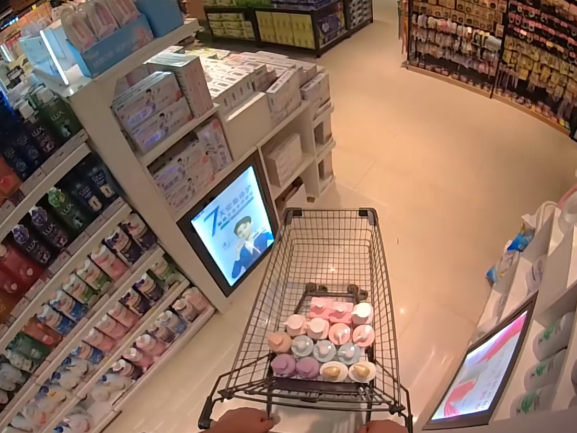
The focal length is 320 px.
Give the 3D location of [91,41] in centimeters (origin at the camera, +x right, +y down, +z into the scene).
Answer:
(-55.5, -50.7, 68.8)

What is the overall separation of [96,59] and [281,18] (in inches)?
167.48

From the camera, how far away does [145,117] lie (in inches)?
37.73

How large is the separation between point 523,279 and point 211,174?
5.244 feet

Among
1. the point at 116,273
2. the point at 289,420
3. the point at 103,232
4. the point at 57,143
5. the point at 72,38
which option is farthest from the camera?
the point at 289,420

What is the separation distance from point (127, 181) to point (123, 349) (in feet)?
3.064

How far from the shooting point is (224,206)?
1.481 meters

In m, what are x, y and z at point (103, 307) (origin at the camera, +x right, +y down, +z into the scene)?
(-0.813, 0.408, 1.211)

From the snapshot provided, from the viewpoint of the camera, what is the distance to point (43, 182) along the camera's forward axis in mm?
758

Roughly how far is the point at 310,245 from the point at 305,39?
145.76 inches

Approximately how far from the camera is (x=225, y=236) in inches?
62.52

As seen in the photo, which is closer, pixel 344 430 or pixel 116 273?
pixel 116 273

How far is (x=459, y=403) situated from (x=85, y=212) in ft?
5.427

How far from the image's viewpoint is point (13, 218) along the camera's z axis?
0.697 m

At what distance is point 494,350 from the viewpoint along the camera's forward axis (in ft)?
3.427

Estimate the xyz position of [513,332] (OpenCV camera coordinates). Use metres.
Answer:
(0.862, 0.433, 0.941)

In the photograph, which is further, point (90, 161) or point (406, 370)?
point (406, 370)

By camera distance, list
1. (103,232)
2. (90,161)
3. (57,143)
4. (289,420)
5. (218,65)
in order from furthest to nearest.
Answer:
(289,420) → (218,65) → (103,232) → (90,161) → (57,143)

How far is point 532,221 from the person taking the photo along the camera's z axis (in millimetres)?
1334

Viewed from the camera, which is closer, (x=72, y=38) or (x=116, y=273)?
(x=72, y=38)

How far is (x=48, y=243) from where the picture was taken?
89.0 centimetres

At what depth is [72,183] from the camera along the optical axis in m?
0.915

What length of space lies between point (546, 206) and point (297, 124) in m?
1.473
